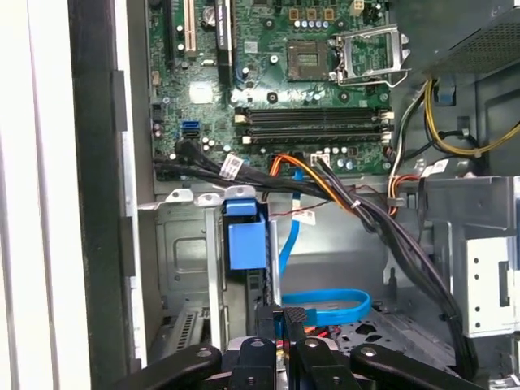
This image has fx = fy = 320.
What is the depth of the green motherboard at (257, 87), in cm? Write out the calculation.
Actual size ≈ 24.3 cm
Edge pixels: (151, 87), (387, 87)
Size in pixels = 387 - 151 = 236 px
Depth = focal length × actual size / size in pixels = 320 × 24.3 / 236 = 32.9 cm
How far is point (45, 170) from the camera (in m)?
0.33
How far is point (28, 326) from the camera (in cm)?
32.7
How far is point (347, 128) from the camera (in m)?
0.33
